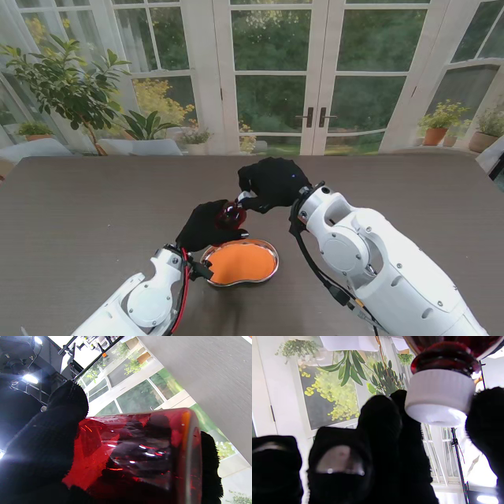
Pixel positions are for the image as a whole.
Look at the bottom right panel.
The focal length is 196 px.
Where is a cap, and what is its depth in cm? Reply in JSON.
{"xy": [439, 397], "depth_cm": 8.0}
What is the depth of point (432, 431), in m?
1.140
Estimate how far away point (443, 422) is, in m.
0.090
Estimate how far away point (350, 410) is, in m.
0.649
